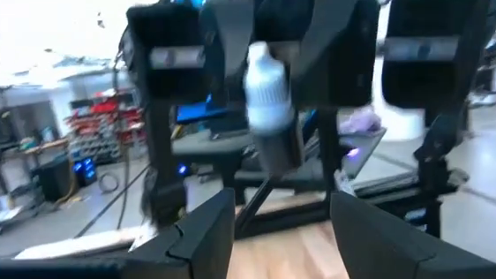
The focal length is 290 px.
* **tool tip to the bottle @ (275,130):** 2.8 centimeters
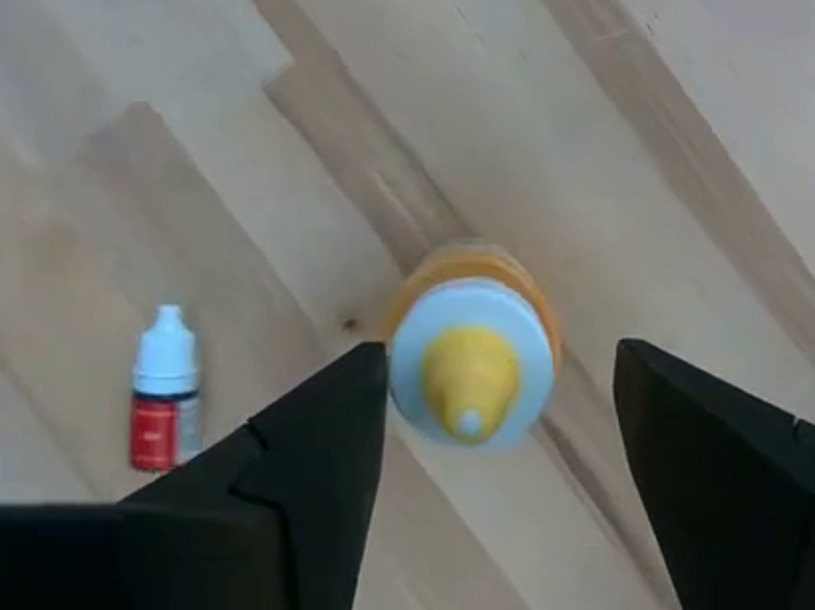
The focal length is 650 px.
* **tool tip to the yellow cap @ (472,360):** 1.6 centimeters
